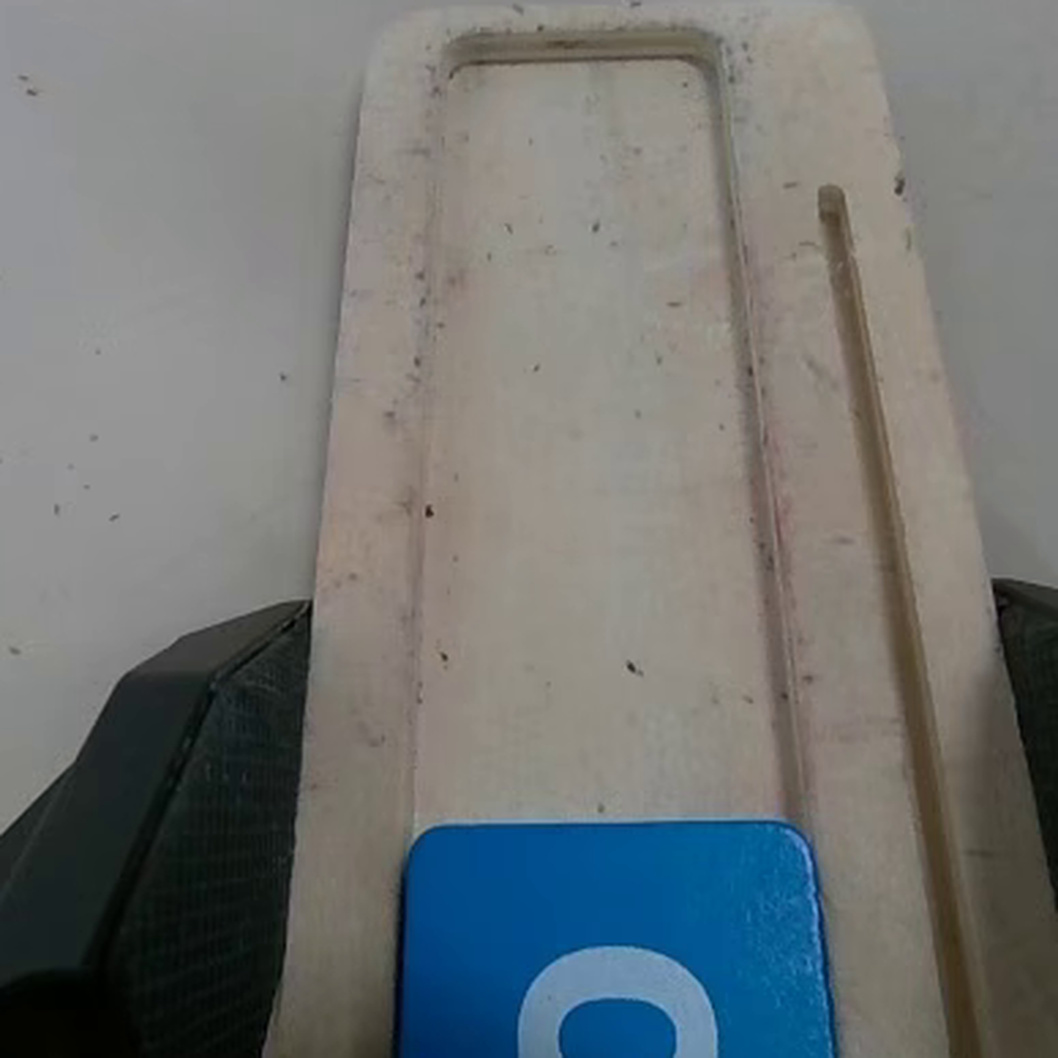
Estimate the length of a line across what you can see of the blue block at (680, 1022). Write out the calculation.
Physical span: about 3.3 cm
Edges: (396, 1022), (833, 1022)
Span in the image = 833 - 396 = 437 px
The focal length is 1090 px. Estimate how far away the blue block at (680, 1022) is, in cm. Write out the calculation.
Distance from the camera = focal length * physical span / span in the image = 1090 * 3.3 / 437 = 8.2 cm
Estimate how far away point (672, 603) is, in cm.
10.3
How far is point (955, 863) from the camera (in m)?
0.088
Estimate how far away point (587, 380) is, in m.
0.113
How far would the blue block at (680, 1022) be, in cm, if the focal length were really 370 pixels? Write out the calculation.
Distance from the camera = focal length * physical span / span in the image = 370 * 3.3 / 437 = 2.8 cm
